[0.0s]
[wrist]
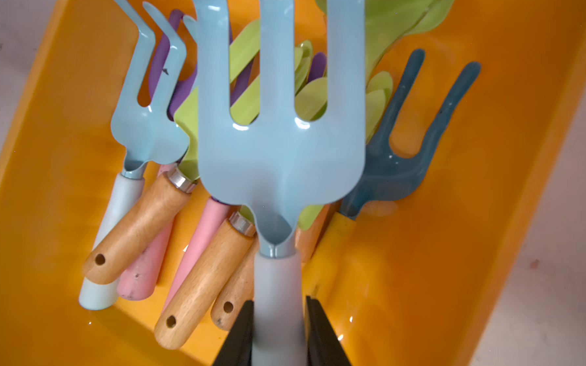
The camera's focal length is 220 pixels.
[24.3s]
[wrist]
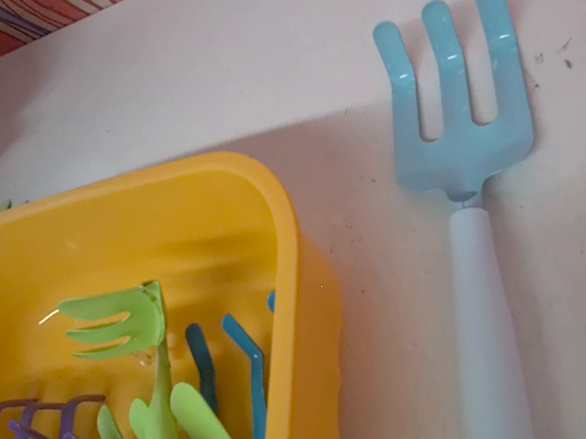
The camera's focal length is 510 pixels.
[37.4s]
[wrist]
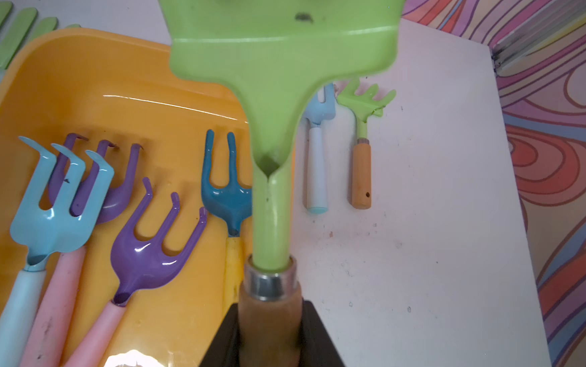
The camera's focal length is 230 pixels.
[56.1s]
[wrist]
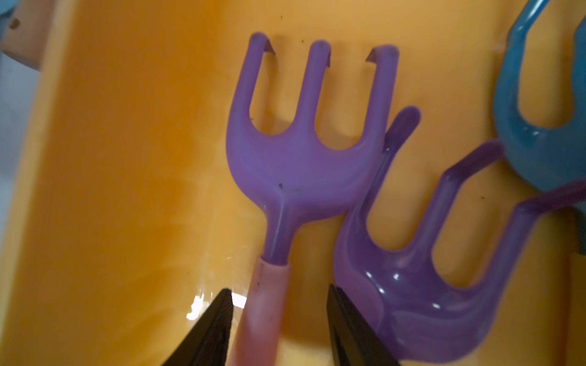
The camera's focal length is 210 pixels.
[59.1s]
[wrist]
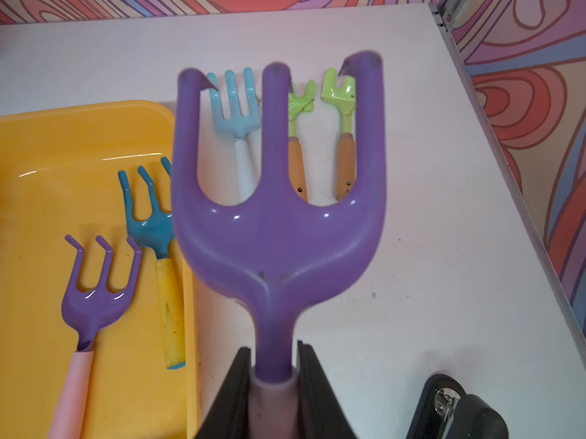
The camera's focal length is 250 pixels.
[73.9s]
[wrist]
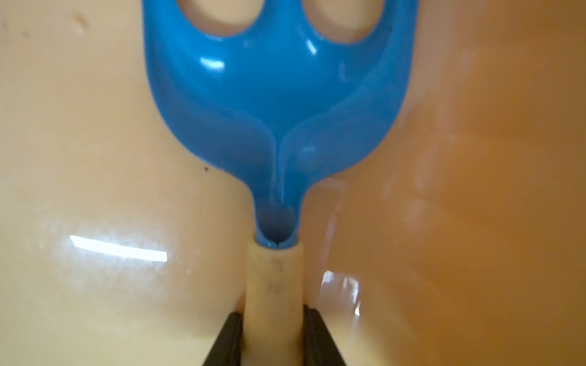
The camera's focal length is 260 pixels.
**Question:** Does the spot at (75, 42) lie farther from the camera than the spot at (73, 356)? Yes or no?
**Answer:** no

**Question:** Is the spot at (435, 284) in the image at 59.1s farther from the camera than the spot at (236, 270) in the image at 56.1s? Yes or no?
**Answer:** yes

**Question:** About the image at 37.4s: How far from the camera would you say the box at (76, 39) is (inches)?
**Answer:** 7.8 inches

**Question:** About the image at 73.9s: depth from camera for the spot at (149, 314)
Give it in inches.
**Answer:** 3.6 inches

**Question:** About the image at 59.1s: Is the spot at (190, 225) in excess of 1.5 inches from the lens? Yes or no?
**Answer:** yes

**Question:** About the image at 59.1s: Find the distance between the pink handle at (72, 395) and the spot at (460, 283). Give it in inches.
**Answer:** 16.6 inches

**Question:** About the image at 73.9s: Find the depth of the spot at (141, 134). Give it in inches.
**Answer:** 2.8 inches

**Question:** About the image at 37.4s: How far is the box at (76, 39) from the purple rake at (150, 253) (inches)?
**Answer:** 8.0 inches

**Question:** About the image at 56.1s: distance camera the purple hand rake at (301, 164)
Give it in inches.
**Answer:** 3.7 inches

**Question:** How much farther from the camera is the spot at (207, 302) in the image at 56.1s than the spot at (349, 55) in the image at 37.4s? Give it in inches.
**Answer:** 1.9 inches

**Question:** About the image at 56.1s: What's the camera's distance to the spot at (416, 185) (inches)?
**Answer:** 4.3 inches

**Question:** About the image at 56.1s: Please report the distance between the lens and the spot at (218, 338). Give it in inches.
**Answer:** 2.9 inches

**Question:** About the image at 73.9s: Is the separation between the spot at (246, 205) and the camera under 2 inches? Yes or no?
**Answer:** no

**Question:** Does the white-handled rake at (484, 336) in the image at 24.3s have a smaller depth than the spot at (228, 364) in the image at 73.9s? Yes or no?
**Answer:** no

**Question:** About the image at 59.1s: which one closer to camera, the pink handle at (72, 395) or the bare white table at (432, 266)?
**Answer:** the pink handle

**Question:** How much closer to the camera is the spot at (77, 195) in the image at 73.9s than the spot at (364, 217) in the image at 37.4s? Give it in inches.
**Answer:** 9.1 inches

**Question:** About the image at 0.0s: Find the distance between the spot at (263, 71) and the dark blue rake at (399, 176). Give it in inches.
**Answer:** 4.4 inches

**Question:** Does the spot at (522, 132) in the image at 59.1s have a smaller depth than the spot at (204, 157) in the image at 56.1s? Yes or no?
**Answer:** no

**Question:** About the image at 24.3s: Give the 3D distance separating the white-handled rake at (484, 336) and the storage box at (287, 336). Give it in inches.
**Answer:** 2.8 inches

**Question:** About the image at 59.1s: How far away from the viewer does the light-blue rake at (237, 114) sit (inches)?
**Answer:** 13.4 inches

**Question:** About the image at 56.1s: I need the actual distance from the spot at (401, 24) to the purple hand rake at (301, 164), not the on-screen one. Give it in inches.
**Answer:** 3.8 inches

